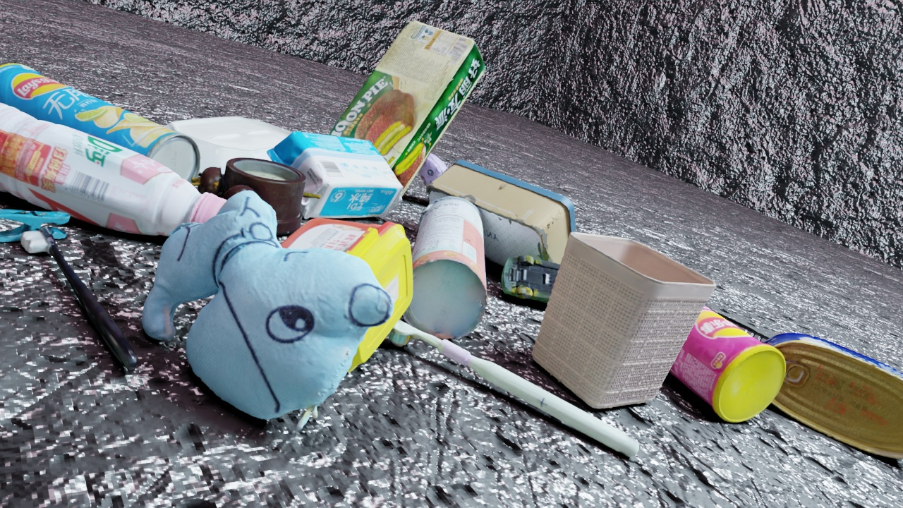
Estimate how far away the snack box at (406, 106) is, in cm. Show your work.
Opposite edges: (473, 39), (386, 162)
Real span across the view ≈ 20.0 cm
Apparent span = √((473 - 386)² + (162 - 39)²) = 151 px
Focal length ≈ 650 px
Depth = focal length × real span / apparent span = 650 × 20.0 / 151 = 86.1 cm
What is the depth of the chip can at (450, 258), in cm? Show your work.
Opposite edges: (457, 196), (440, 338)
Real span across the view ≈ 13.0 cm
Apparent span = √((457 - 440)² + (338 - 196)²) = 143 px
Depth = focal length × real span / apparent span = 650 × 13.0 / 143 = 59.1 cm
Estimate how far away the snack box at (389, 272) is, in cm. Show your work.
Opposite edges: (310, 220), (378, 347)
Real span across the view ≈ 9.7 cm
Apparent span = √((378 - 310)² + (347 - 220)²) = 144 px
Depth = focal length × real span / apparent span = 650 × 9.7 / 144 = 43.8 cm
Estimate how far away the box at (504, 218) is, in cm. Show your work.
Opposite edges: (428, 181), (572, 231)
Real span across the view ≈ 17.0 cm
Apparent span = √((572 - 428)² + (231 - 181)²) = 152 px
Depth = focal length × real span / apparent span = 650 × 17.0 / 152 = 72.7 cm
